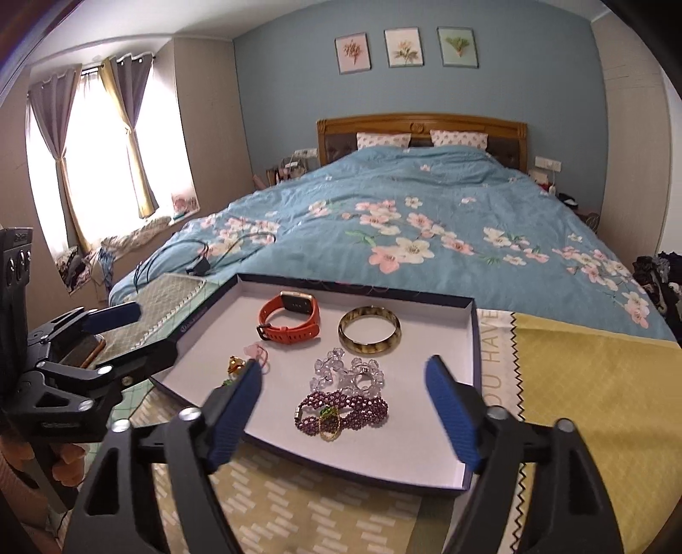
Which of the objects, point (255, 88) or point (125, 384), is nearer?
point (125, 384)

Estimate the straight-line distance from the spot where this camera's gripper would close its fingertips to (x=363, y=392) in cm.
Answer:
8.3

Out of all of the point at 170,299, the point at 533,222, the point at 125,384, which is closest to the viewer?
the point at 125,384

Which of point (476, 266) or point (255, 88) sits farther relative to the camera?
point (255, 88)

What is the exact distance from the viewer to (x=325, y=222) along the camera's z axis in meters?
0.637

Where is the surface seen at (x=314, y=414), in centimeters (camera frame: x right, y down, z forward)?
(-2.2, 9.3, 18.9)

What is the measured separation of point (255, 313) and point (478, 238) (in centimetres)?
61.5

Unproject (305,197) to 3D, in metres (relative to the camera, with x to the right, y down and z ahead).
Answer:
(-0.152, -0.403, 1.026)

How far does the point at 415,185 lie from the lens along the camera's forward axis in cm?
104.4

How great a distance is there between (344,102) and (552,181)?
191.8 cm

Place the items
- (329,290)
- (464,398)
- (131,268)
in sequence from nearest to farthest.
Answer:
(464,398)
(329,290)
(131,268)

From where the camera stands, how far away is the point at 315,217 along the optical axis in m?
0.714

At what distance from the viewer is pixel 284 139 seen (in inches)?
89.45

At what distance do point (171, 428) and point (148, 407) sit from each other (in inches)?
8.45

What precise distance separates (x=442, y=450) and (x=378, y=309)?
16.0cm

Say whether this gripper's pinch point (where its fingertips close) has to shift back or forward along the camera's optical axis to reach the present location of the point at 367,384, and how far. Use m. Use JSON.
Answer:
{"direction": "forward", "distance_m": 0.079}

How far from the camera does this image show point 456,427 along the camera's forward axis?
7.2cm

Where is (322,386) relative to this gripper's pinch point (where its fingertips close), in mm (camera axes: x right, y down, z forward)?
(-18, 41, 82)

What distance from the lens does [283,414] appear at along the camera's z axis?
7.57 inches

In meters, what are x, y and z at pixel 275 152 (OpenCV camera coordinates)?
(-0.697, -1.498, 2.392)

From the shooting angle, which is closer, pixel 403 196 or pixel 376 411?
pixel 376 411

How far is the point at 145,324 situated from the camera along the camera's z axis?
31.2cm

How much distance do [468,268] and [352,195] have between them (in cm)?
50.6

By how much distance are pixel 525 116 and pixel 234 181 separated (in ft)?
9.279

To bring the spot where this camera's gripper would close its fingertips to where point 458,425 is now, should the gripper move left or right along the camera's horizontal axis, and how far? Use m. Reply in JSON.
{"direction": "right", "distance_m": 0.036}

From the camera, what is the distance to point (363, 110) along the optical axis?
184.8 centimetres

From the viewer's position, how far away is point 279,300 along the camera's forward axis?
296mm
